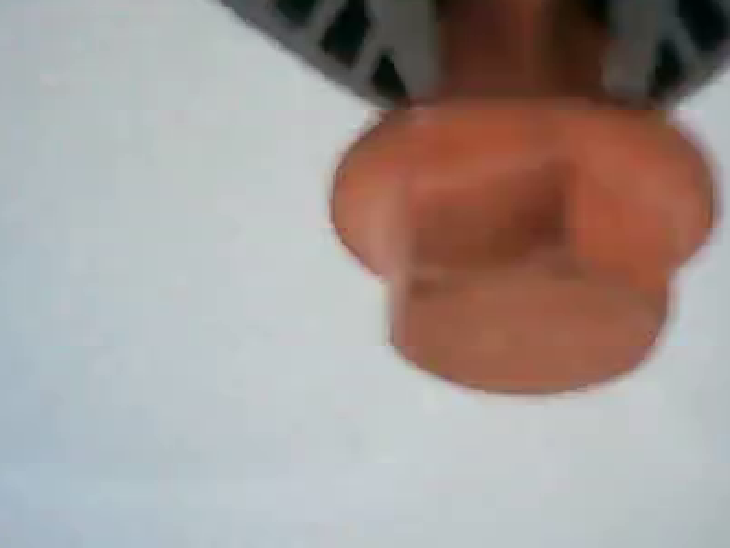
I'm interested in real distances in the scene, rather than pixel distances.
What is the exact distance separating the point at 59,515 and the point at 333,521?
0.227 ft

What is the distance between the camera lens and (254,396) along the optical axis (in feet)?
0.642

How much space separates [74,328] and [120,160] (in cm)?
4.2

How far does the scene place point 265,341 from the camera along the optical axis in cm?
19.1

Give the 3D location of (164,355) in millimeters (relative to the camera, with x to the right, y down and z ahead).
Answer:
(-46, 19, 190)

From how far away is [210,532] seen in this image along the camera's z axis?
210 mm

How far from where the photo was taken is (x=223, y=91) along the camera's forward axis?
168 millimetres

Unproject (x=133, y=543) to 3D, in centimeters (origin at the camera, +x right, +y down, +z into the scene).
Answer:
(-5.9, 6.9, 21.0)

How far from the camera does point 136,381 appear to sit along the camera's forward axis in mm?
192

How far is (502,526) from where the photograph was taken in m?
0.215

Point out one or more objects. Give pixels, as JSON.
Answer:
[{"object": "copper bolt", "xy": [526, 241]}]

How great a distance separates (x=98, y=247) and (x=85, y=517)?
0.073m

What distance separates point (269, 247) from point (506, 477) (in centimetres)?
8.3

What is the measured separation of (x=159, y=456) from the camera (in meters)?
0.200

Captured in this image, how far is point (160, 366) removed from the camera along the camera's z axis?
0.626 ft
